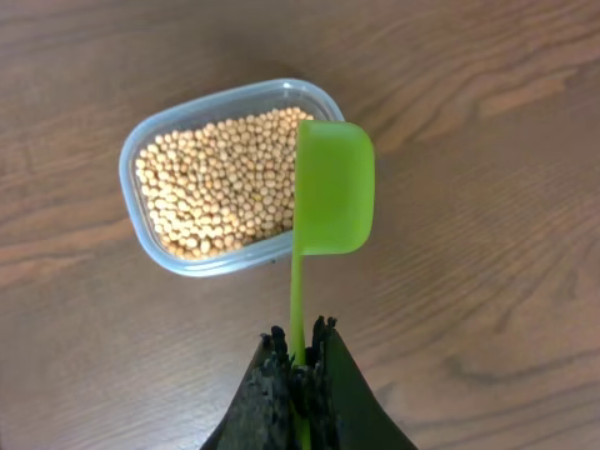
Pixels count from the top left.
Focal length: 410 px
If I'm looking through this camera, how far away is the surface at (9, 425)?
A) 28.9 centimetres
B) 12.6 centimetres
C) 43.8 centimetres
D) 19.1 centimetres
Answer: A
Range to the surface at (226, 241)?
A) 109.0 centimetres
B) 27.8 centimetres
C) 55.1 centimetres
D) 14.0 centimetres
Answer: B
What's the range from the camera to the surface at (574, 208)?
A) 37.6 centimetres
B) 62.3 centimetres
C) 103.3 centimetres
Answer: A
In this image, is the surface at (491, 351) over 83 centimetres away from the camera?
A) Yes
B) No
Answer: B
